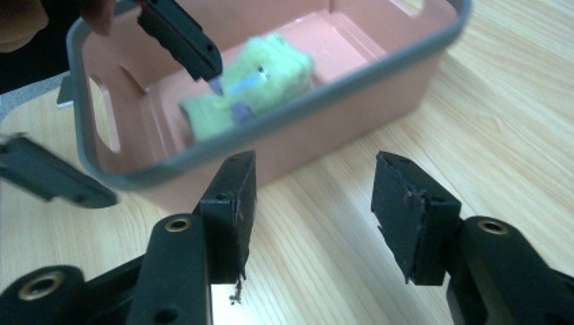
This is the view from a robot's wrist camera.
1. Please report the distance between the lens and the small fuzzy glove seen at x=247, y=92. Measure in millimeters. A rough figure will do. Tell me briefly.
Close to 237 mm.
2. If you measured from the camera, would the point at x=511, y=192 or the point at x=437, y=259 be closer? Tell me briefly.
It's the point at x=437, y=259.
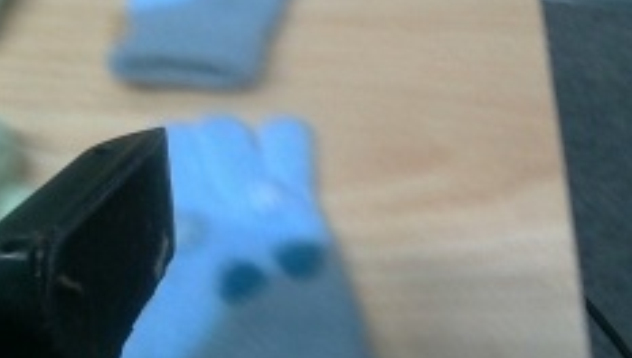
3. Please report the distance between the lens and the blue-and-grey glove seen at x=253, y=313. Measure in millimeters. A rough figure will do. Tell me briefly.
Close to 168 mm.
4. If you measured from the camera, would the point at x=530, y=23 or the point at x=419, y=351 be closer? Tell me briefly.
It's the point at x=419, y=351.
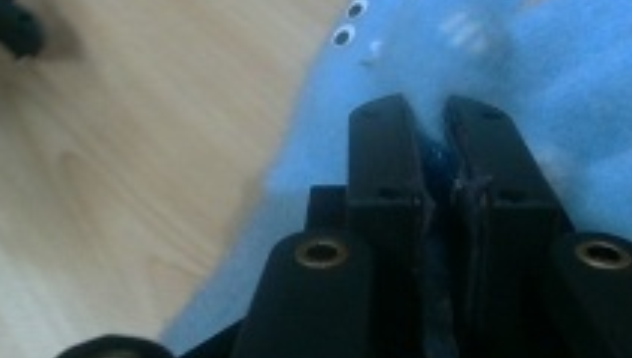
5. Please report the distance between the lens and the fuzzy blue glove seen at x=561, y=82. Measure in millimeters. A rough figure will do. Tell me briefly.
Close to 99 mm.
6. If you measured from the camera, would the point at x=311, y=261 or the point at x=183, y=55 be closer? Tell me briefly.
It's the point at x=311, y=261.
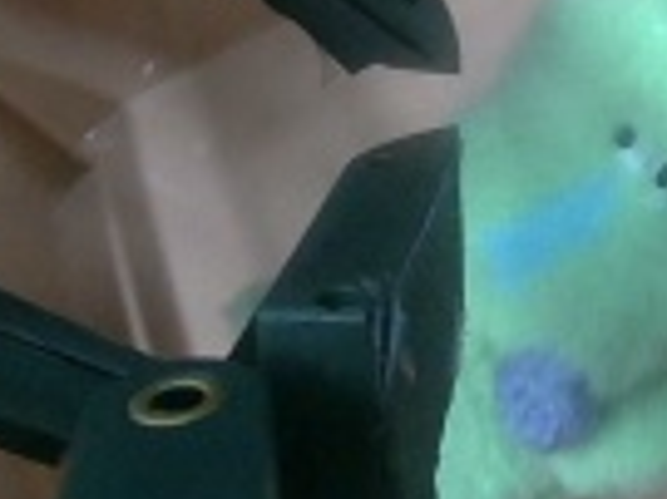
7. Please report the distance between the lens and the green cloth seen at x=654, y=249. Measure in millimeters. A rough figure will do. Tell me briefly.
Close to 163 mm.
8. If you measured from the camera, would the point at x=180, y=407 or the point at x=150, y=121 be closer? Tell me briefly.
It's the point at x=180, y=407.
